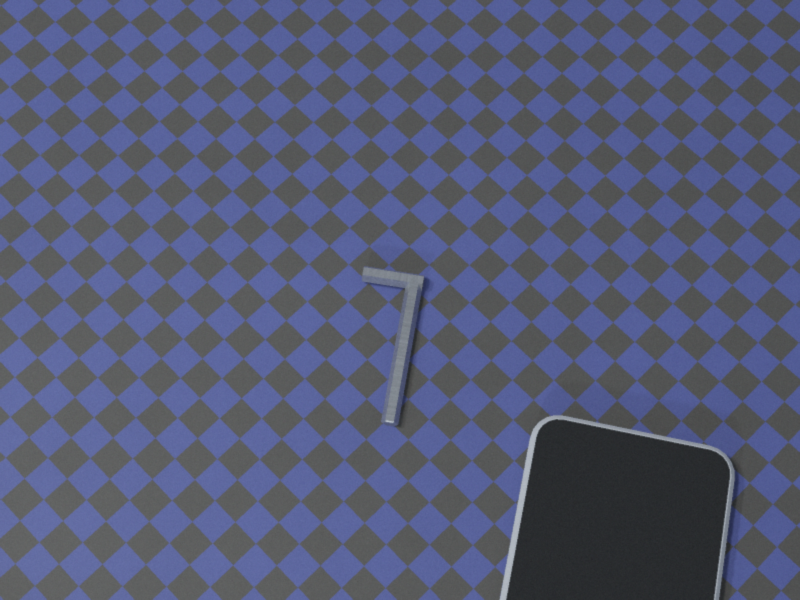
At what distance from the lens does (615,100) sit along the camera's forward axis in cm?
57.5

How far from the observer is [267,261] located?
21.60 inches

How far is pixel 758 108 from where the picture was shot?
1.882 feet

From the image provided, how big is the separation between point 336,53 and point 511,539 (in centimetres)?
21.7

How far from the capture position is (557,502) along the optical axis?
0.505m

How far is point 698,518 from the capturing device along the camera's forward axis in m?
0.502

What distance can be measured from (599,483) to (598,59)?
0.604 ft

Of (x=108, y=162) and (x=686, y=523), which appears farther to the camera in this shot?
(x=108, y=162)

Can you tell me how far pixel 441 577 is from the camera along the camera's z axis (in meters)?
0.503

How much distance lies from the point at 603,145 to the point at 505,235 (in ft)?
0.189

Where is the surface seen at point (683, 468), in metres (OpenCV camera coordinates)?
(0.104, 0.062, 0.509)

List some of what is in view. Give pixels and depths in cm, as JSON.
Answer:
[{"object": "hex key", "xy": [402, 336], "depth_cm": 53.1}]

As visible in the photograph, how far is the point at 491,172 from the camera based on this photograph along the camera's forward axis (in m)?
0.563

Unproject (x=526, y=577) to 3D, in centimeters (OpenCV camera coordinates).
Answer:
(4.5, 9.9, 49.5)

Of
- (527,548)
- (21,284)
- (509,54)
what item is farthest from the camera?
(509,54)

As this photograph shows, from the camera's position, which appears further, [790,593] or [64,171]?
[64,171]

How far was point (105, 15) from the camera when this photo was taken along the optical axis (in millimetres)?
590
